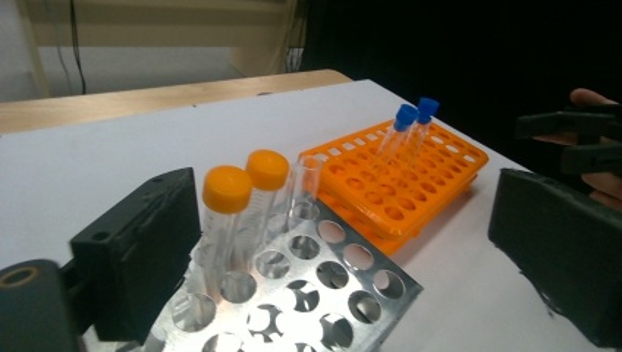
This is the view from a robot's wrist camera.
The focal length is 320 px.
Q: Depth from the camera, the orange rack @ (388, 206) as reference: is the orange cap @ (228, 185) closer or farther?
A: closer
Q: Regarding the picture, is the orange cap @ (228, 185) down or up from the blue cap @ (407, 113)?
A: down
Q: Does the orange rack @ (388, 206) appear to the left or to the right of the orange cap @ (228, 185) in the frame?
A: right
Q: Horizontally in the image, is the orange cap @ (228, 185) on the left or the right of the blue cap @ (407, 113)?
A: left
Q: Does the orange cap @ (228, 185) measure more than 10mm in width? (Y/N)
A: Y
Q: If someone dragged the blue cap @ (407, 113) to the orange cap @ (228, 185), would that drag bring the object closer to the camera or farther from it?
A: closer
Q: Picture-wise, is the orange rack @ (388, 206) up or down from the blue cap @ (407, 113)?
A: down
